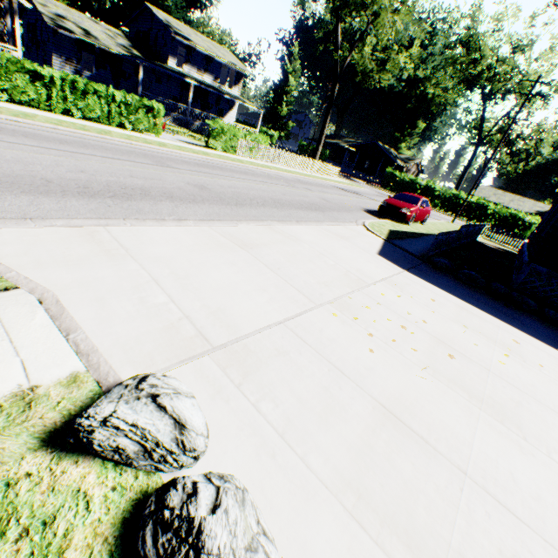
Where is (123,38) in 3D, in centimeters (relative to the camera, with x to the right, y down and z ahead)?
(-1605, -2478, 2878)

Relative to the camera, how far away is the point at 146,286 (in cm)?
367

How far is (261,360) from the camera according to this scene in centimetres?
319

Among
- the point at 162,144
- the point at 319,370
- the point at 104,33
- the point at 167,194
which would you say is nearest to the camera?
the point at 319,370

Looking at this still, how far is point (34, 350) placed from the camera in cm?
236

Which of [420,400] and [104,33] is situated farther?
[104,33]

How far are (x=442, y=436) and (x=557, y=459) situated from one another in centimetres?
155

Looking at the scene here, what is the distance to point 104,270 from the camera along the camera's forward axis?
12.1 ft

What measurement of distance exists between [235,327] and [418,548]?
2.57 metres

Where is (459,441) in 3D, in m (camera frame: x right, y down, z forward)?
(1.95, 1.76, 3.03)

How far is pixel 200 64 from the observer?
32.2 metres

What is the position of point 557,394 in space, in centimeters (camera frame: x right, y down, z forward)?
(454, 188, 455)

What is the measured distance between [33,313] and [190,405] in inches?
74.8

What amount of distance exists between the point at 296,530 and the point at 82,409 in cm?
177

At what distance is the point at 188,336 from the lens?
3.16 m

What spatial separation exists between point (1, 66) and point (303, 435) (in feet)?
56.4

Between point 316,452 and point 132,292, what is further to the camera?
point 132,292

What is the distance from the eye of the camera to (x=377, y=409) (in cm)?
308

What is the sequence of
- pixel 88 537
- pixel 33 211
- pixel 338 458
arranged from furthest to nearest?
pixel 33 211, pixel 338 458, pixel 88 537

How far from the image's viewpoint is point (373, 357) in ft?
12.8

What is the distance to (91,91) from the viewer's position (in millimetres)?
13328

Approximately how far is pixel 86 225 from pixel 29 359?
3058mm
